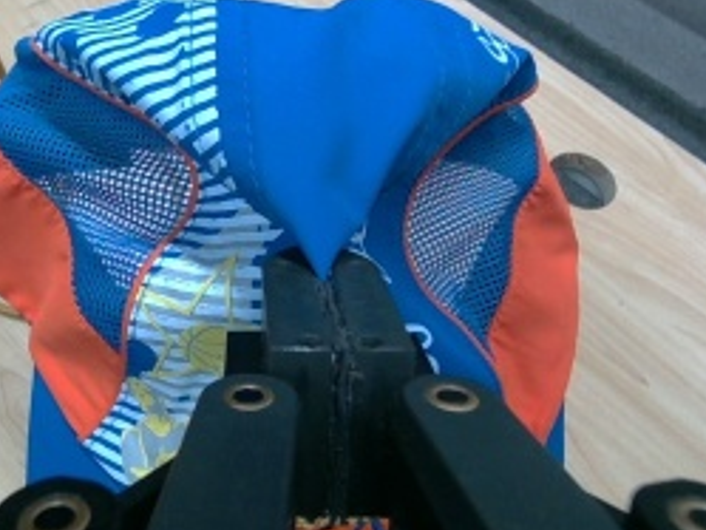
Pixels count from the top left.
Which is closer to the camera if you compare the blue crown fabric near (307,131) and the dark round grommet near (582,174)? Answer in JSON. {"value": "blue crown fabric"}
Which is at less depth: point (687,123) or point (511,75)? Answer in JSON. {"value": "point (511,75)"}
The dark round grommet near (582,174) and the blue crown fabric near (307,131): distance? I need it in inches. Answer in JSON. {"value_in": 16}
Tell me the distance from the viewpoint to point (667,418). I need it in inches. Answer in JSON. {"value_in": 15}
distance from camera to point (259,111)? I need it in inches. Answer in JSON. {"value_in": 5}
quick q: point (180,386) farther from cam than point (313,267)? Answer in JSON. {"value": true}
